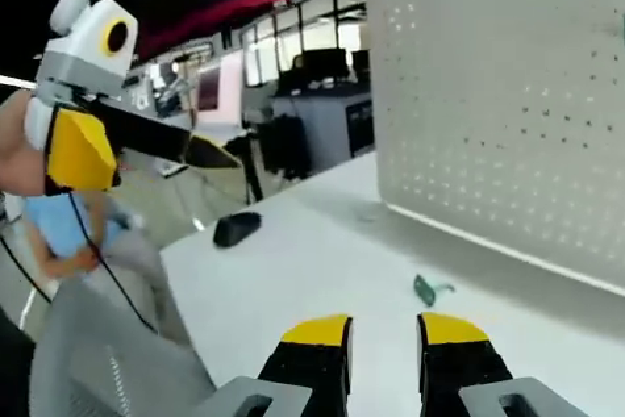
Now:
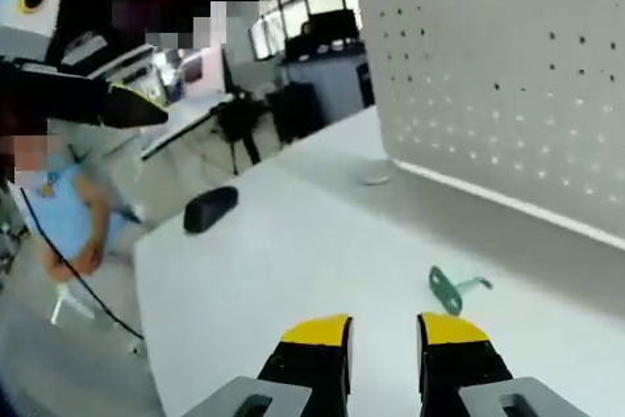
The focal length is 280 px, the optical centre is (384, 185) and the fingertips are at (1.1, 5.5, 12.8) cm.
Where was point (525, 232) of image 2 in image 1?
[495, 264]
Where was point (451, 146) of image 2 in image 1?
[434, 195]
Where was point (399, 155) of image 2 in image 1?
[391, 199]
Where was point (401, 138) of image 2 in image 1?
[394, 186]
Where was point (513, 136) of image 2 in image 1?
[488, 189]
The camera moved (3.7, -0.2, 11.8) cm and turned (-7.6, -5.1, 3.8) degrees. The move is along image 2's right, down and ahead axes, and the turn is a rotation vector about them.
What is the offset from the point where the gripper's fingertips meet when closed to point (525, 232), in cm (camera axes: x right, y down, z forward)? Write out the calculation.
Match in image 1: (495, 264)
Lens distortion: too large to triangulate
Depth by eye ≈ 24.2 cm
Right of the camera ≈ 13.6 cm
Down from the camera ≈ 4.5 cm
Offset = (right, down, depth) − fingertips = (13.6, 4.5, 24.2) − (1.1, 5.5, 12.8) = (12.5, -1.0, 11.4) cm
Between the fingers? no
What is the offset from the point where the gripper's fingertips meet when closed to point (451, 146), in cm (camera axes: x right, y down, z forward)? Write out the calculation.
Match in image 1: (434, 195)
Lens distortion: small
Without the rotation = (434, 195) rotated by (7.6, 5.1, -3.8) degrees = (460, 153)
Disparity in x = 460 − 451 = 9 px, too small to triangulate
Depth by eye ≈ 30.0 cm
Right of the camera ≈ 7.5 cm
Down from the camera ≈ -4.3 cm
Offset = (right, down, depth) − fingertips = (7.5, -4.3, 30.0) − (1.1, 5.5, 12.8) = (6.4, -9.8, 17.2) cm
Between the fingers? no
